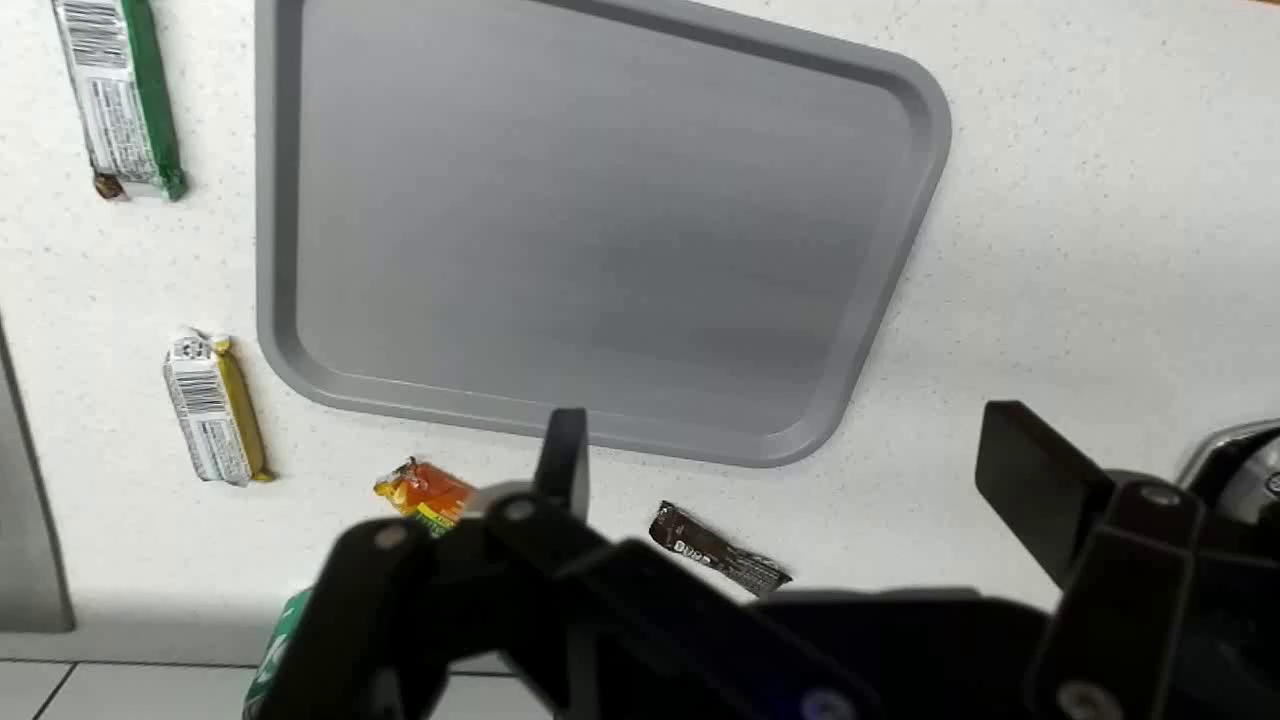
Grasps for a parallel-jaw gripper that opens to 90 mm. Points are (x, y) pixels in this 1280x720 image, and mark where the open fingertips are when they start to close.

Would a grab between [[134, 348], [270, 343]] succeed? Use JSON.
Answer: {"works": false, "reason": "off_balance"}

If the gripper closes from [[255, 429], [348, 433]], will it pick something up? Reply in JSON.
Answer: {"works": false, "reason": "finger_hits_object"}

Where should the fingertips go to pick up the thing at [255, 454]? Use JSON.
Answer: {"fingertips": [[150, 399], [282, 398]]}

